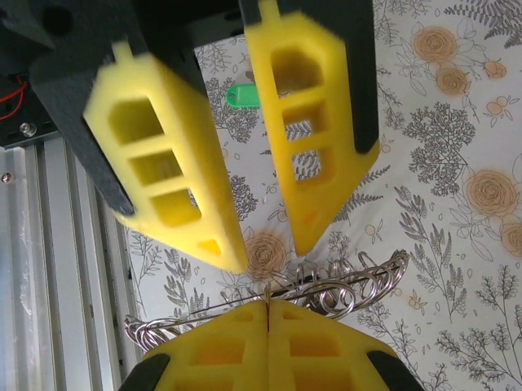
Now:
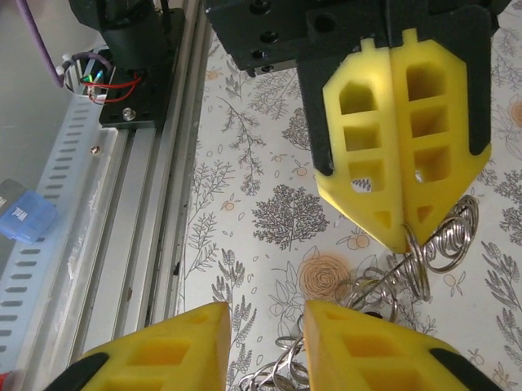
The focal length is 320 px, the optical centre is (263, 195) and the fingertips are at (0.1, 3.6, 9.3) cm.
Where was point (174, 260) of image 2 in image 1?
[126, 265]
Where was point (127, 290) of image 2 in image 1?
[88, 307]
